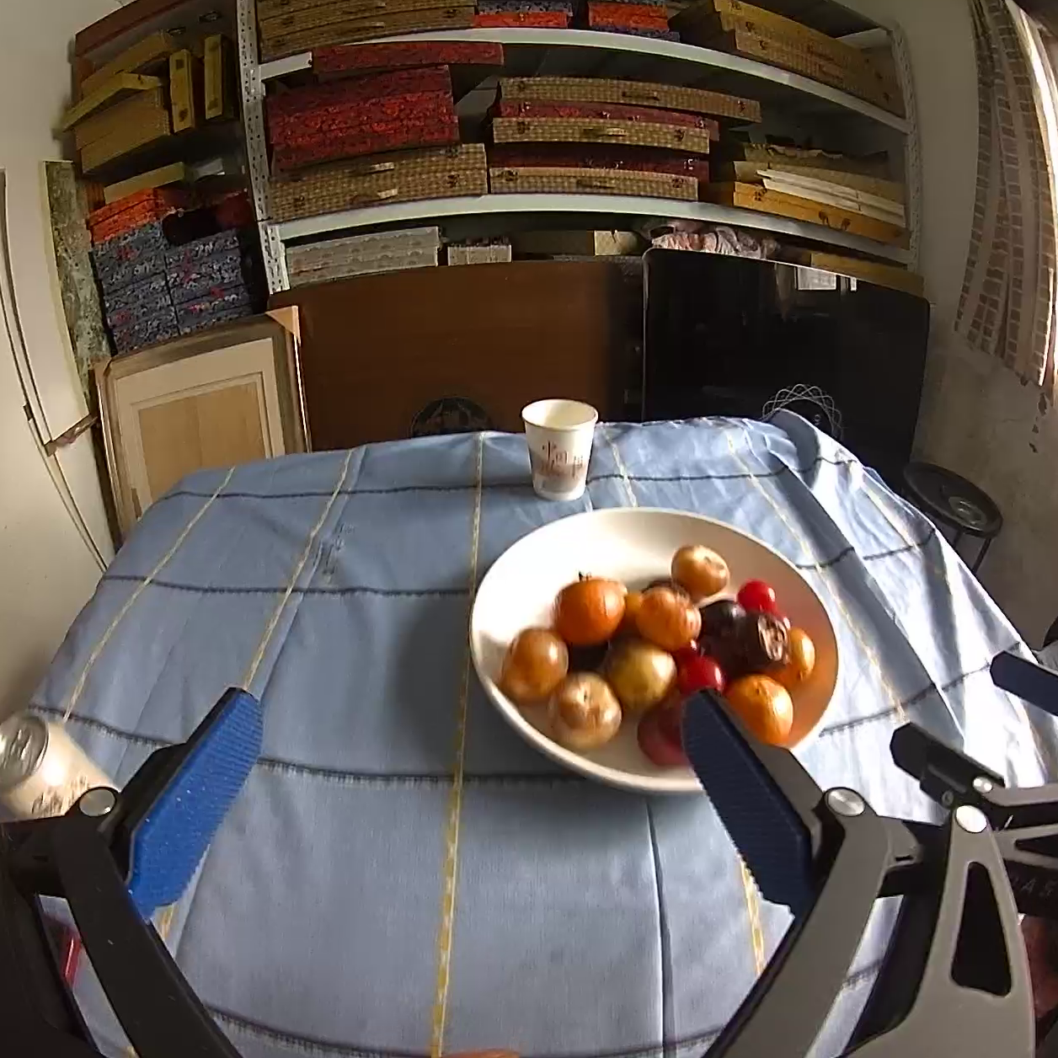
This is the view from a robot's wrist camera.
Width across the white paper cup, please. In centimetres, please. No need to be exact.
around 6 cm
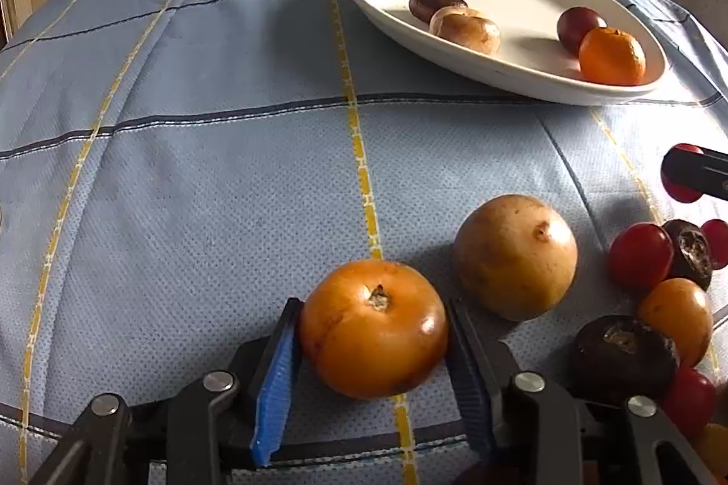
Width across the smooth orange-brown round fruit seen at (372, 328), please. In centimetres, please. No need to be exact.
around 4 cm
